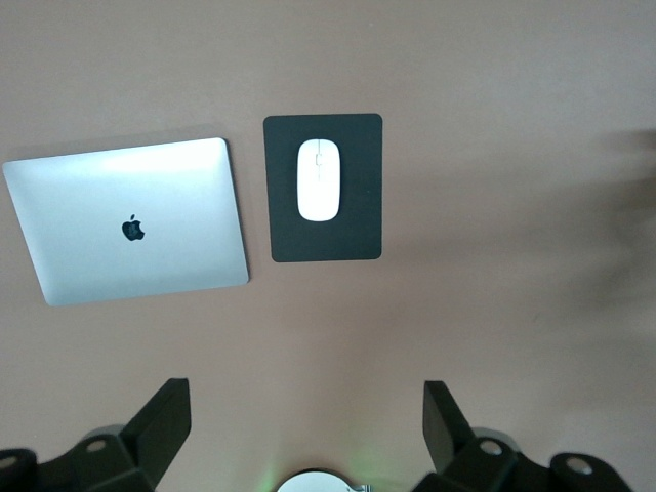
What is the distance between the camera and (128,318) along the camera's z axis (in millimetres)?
603

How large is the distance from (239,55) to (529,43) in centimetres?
39.0

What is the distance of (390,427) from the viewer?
0.680m

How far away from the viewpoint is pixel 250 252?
0.587 m

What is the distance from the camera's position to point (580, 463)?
0.095 metres

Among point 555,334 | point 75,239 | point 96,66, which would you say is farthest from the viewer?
point 555,334

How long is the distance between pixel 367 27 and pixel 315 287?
1.207 feet

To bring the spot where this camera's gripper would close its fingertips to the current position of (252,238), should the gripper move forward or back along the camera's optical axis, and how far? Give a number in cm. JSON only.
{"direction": "forward", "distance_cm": 41.8}

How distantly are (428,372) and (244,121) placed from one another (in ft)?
1.589

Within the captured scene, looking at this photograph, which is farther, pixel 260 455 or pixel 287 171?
pixel 260 455

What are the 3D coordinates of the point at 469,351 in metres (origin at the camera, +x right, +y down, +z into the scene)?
(0.228, 0.165, 0.650)

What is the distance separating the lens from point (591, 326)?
25.61 inches

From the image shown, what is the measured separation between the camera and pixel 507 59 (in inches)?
21.16

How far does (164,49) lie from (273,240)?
28.8 centimetres

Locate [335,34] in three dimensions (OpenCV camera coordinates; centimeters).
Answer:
(0.6, -28.4, 51.8)

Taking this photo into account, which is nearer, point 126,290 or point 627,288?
point 126,290

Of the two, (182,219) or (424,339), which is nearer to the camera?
(182,219)

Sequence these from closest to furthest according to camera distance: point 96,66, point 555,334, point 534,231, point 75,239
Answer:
point 96,66 → point 75,239 → point 534,231 → point 555,334

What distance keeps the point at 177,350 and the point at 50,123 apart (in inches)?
14.39

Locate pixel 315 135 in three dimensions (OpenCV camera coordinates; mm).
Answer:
(-22, -158, 548)

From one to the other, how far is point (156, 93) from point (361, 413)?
0.579 meters

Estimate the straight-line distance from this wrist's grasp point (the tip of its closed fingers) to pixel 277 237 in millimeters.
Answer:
432

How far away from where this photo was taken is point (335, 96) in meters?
0.538

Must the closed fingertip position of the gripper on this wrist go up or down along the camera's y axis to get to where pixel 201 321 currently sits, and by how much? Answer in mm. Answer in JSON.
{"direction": "down", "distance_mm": 47}

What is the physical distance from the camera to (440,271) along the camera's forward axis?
24.07 inches

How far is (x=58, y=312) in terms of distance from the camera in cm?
59.5

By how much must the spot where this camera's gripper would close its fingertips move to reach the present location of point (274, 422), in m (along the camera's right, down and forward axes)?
(-0.086, 0.227, 0.501)
